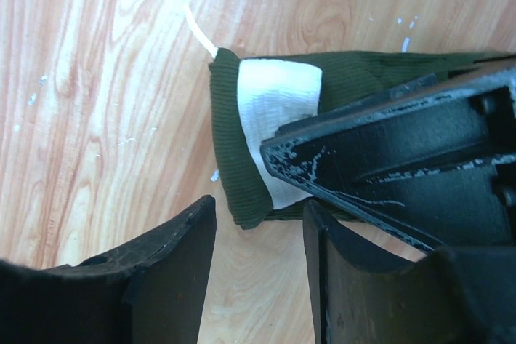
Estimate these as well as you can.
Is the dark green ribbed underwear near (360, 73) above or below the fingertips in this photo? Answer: above
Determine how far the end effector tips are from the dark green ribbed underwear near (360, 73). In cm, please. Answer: 8.6 cm
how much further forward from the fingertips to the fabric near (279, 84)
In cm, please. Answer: 4.6 cm
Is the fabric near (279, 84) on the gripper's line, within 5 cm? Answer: yes
